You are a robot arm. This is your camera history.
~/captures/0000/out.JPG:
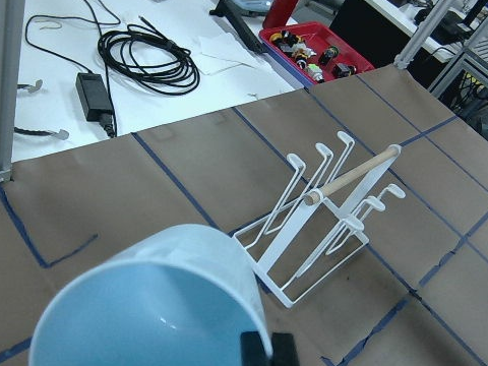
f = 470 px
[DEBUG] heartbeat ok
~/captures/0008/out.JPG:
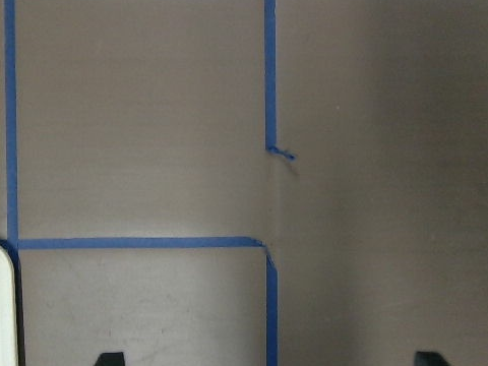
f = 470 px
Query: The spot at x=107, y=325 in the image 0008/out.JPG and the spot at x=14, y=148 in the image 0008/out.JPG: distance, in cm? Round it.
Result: 19 cm
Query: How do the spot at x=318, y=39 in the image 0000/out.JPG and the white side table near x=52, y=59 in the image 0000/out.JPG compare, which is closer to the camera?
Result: The white side table near x=52, y=59 in the image 0000/out.JPG is in front.
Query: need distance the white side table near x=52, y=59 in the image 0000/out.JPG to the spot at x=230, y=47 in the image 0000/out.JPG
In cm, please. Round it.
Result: It comes to 47 cm.
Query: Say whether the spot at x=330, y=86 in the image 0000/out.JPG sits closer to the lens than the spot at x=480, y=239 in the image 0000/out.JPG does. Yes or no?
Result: No.
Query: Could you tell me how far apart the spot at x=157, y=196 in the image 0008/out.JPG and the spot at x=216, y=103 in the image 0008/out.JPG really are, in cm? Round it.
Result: Best guess: 10 cm.
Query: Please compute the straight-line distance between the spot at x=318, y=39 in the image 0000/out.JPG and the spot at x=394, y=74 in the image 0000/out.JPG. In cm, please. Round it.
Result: They're about 25 cm apart.
